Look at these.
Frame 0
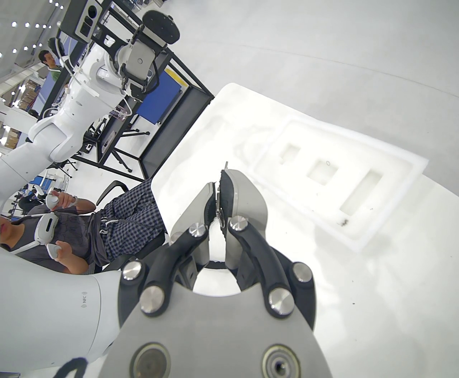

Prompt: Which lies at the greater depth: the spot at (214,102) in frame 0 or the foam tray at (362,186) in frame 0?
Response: The spot at (214,102) in frame 0.

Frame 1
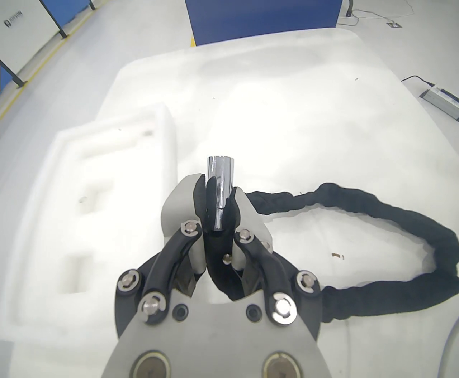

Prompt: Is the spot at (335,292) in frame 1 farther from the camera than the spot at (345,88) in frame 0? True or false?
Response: False.

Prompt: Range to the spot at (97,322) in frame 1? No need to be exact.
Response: 15 centimetres.

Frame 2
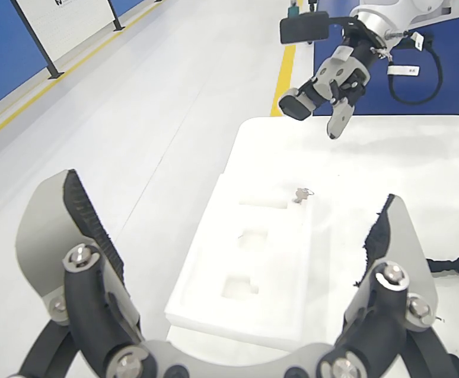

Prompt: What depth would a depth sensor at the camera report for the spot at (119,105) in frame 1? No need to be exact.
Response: 36 centimetres.

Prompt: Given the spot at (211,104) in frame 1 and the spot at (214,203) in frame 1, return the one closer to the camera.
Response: The spot at (214,203) in frame 1.

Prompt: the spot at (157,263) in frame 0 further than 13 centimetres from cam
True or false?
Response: False.

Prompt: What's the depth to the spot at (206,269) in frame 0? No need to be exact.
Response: 50 centimetres.

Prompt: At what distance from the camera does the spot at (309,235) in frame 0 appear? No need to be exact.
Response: 37 centimetres.

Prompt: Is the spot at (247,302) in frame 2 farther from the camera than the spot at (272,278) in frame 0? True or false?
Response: True.

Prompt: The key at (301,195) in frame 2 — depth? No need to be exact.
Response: 53 centimetres.

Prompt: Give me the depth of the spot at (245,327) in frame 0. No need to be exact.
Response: 5 centimetres.

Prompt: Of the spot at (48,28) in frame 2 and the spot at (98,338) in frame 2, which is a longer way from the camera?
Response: The spot at (48,28) in frame 2.

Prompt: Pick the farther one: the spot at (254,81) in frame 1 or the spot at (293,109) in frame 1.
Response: The spot at (254,81) in frame 1.

